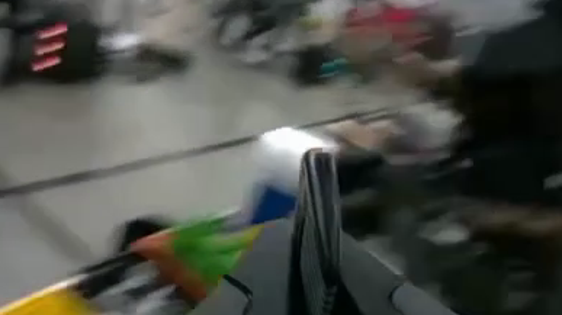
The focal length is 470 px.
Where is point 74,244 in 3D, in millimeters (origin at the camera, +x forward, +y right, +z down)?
(1914, -865, 365)

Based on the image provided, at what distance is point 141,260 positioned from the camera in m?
0.57

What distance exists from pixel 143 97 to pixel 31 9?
108.6 cm

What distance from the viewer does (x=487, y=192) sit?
0.24m

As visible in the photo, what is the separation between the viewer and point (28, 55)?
3.05m

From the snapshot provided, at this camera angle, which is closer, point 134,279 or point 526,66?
point 526,66

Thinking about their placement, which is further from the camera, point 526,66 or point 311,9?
point 311,9

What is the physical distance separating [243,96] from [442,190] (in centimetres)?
438.5

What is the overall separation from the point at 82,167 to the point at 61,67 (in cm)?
116.5

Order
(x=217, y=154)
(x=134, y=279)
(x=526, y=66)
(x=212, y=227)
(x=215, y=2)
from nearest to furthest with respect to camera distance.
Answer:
(x=526, y=66), (x=134, y=279), (x=212, y=227), (x=217, y=154), (x=215, y=2)

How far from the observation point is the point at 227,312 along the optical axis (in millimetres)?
64

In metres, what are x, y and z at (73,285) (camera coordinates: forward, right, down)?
(0.487, -0.223, 0.137)

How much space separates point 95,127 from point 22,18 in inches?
32.64

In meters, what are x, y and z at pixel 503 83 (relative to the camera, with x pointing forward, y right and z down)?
(0.223, 0.102, -0.034)

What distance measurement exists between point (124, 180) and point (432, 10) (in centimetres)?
286.4

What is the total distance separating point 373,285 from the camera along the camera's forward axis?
7.4 centimetres

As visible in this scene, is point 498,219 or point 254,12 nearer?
point 498,219

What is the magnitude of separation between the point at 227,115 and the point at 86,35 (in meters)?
1.35

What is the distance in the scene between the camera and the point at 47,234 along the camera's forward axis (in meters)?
1.90

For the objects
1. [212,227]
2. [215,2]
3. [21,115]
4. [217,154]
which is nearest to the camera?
[212,227]

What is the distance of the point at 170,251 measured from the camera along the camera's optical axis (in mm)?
577

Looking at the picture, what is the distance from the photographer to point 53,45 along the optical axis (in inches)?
123.75

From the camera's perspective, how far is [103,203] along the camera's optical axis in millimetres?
2253
